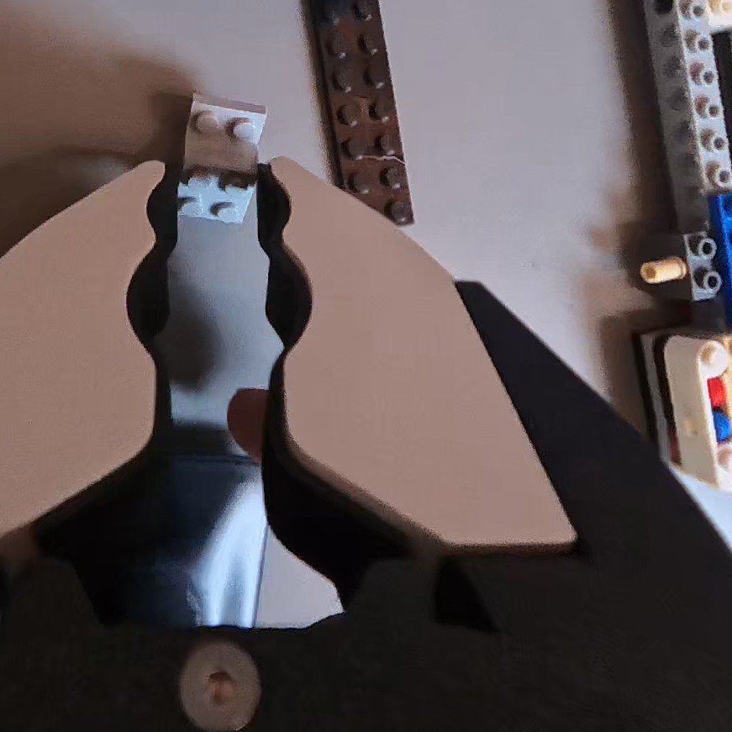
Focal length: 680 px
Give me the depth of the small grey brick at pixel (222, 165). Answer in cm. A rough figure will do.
13 centimetres
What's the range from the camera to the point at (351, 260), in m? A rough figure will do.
0.10 metres
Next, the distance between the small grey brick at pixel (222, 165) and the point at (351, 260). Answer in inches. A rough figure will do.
2 inches
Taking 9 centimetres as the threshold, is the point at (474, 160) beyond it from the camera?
yes
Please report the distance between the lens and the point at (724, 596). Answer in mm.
73 millimetres
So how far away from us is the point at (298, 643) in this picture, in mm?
58 millimetres
